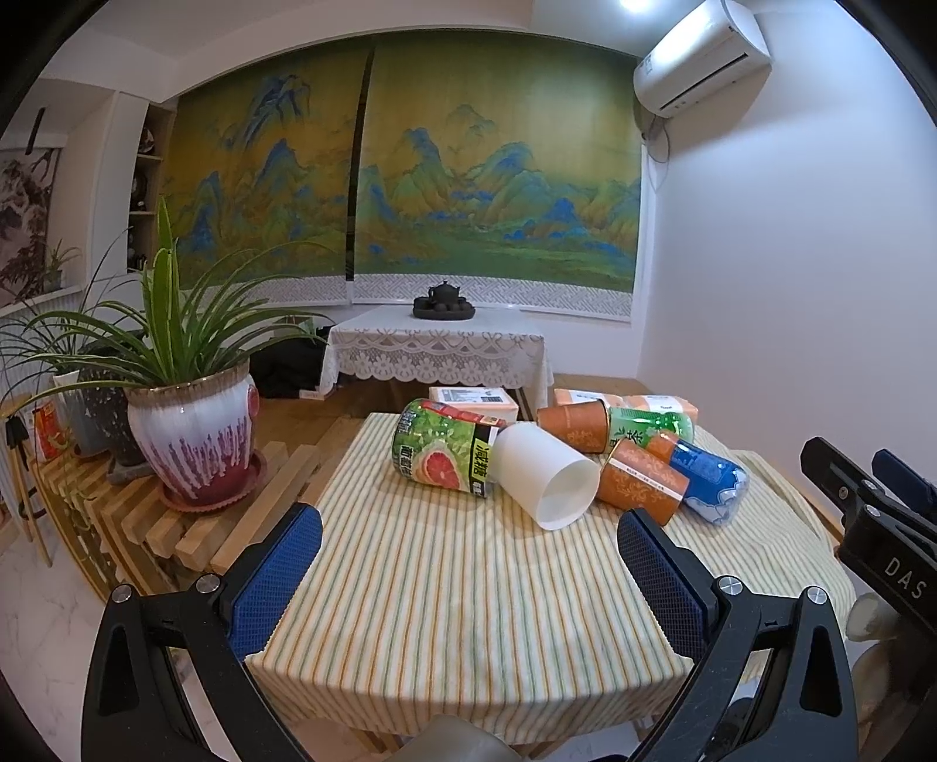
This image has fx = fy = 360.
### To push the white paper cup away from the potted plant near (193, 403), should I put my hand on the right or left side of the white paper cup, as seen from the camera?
left

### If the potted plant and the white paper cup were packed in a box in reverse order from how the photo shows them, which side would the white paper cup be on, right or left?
left

